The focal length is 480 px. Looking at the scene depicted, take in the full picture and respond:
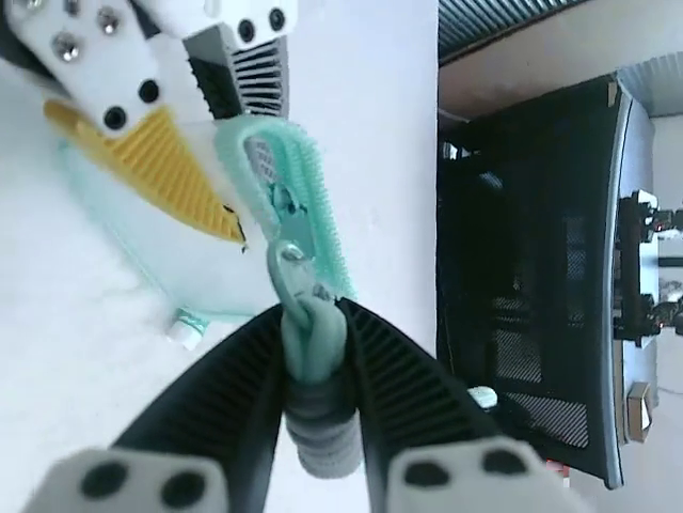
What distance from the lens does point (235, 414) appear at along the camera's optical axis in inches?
3.68

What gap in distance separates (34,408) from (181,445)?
230 mm

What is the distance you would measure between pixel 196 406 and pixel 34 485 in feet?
0.771

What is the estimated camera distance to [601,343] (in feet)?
1.823

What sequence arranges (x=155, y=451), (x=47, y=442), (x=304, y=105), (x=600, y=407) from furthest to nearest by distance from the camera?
(x=600, y=407) → (x=304, y=105) → (x=47, y=442) → (x=155, y=451)

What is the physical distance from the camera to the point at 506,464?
8.0cm

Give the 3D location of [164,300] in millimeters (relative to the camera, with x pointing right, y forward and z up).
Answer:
(-122, 316, -29)

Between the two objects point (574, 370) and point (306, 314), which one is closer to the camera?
point (306, 314)

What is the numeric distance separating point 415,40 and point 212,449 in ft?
1.767

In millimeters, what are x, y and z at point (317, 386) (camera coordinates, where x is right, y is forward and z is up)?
(-8, 109, -29)

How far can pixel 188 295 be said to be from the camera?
1.014ft

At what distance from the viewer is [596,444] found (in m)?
0.551

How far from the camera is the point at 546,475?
7.8 cm

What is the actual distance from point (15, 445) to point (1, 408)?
0.069ft

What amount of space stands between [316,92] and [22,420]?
0.321 metres

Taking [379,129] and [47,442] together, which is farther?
[379,129]

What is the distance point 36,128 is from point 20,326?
0.353 feet

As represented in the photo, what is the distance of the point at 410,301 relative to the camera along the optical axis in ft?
1.692

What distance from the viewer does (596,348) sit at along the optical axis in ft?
1.838

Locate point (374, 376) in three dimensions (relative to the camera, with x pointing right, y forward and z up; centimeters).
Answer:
(0.5, 10.5, -2.6)

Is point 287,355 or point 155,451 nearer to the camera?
point 155,451

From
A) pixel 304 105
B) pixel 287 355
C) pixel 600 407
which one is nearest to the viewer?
pixel 287 355

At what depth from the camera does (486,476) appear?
0.251 feet
